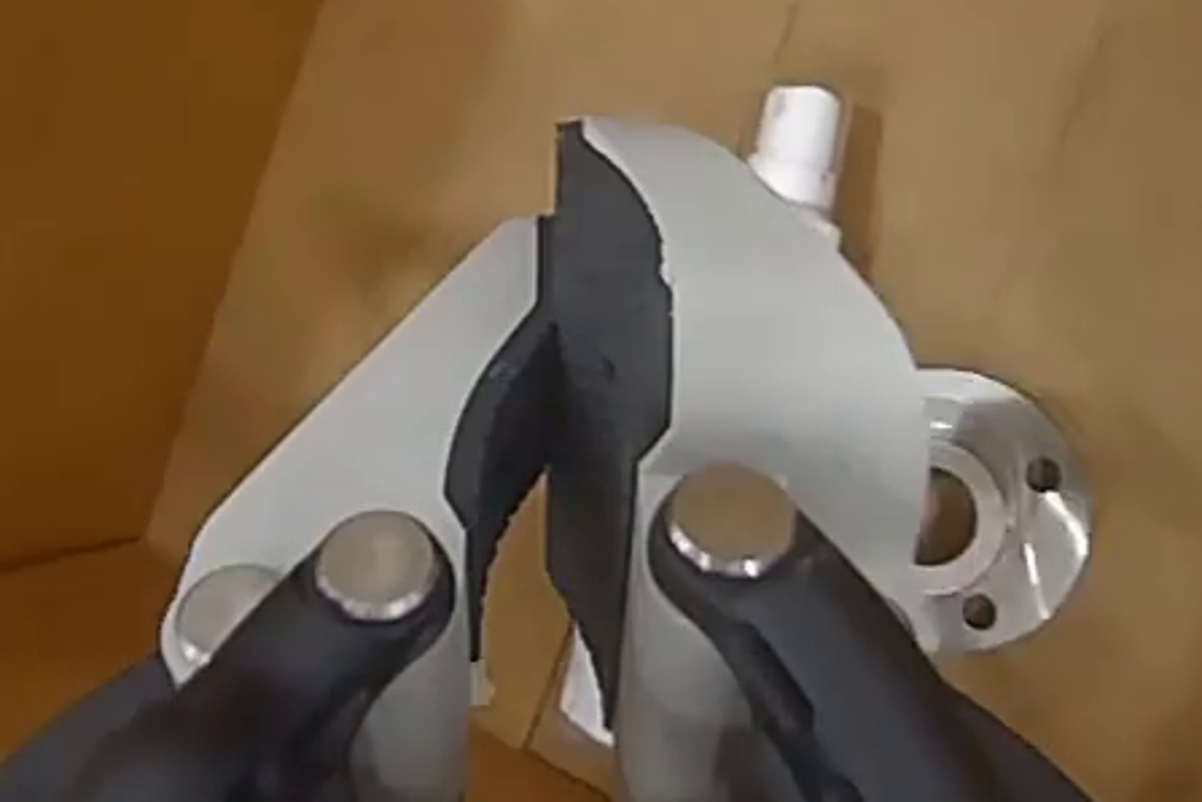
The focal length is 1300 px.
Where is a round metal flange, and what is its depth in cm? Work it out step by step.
Pixel: (1007, 536)
Edges: (1002, 645), (1006, 386)
Apparent span = √((1006 - 1002)² + (645 - 386)²) = 259 px
Actual span ≈ 5.0 cm
Depth = focal length × actual span / apparent span = 1300 × 5.0 / 259 = 25.1 cm
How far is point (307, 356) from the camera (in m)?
0.318
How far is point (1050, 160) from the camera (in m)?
0.257
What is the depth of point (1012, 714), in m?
0.252
